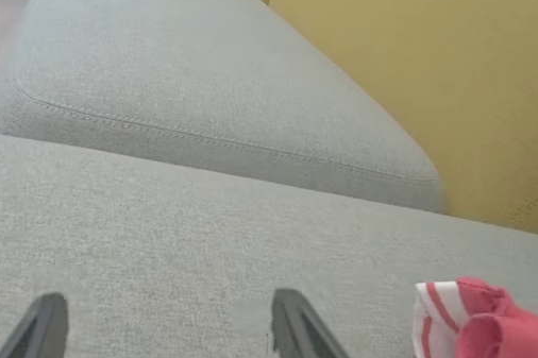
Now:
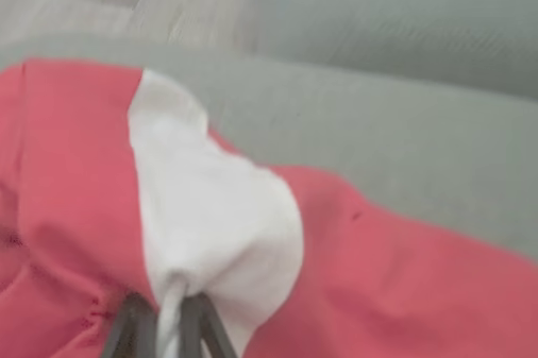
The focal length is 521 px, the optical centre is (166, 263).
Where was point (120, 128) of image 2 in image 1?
out of view
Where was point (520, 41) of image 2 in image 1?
[156, 120]
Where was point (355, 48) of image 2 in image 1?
[21, 123]
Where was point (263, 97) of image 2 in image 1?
out of view
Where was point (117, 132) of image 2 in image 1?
out of view
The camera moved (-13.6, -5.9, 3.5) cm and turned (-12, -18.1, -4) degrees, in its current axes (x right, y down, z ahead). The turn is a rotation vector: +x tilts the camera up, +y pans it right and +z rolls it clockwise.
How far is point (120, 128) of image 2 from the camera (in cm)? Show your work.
Match in image 1: out of view, so can't triangulate
Depth by eye ≈ 13.2 cm
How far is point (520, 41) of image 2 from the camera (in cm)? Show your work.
Match in image 1: (156, 120)
Lens distortion: too large to triangulate
Depth by eye ≈ 43.1 cm
